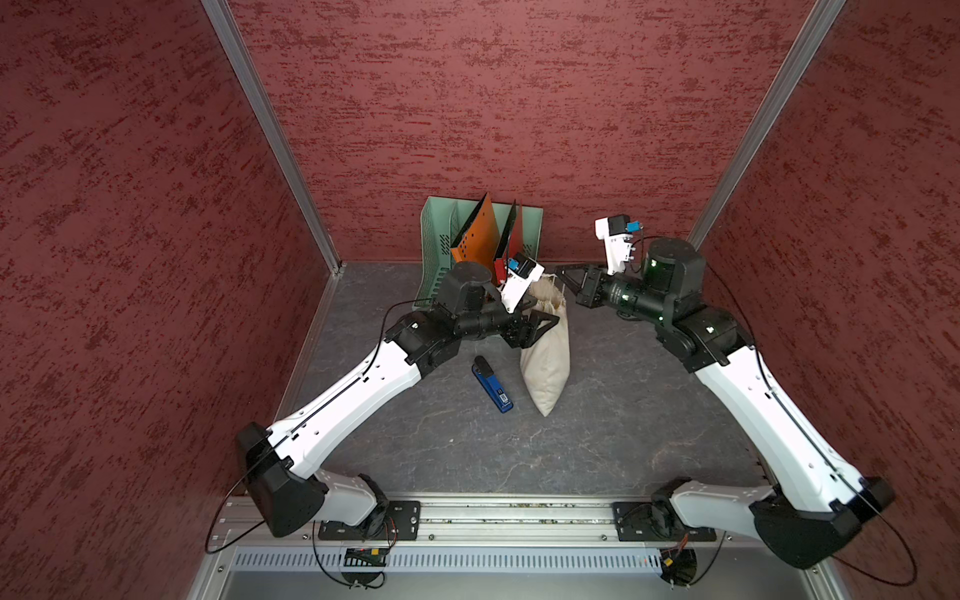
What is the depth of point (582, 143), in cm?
93.8
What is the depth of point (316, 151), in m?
0.96
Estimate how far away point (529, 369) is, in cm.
83.2
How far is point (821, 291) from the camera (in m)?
0.74
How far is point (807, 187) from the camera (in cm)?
77.7
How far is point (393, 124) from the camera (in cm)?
90.0
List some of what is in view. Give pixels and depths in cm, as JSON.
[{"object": "beige cloth drawstring soil bag", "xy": [545, 361], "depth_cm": 80.6}, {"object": "red perforated folder", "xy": [511, 245], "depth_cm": 83.7}, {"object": "green plastic file organizer", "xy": [442, 219], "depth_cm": 105.2}, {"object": "orange perforated folder", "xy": [481, 238], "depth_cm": 95.6}, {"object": "blue black stapler", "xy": [490, 383], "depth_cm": 91.3}]
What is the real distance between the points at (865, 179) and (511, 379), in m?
0.82
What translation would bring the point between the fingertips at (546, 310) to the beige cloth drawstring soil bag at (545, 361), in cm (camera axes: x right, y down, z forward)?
1.9, 11.7, 14.0
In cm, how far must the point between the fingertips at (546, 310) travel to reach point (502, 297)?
10.1
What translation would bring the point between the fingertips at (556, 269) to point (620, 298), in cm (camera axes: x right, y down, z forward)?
7.9, 5.1, -9.6
